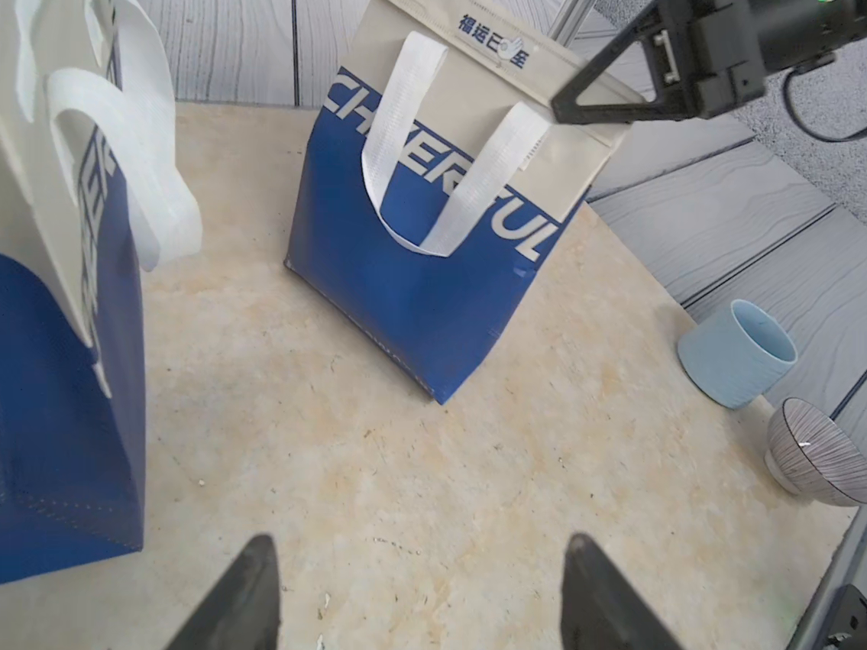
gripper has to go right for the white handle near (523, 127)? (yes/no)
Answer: Yes.
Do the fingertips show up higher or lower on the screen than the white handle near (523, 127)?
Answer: Lower.
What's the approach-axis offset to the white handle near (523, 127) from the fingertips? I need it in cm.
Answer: About 25.2 cm.
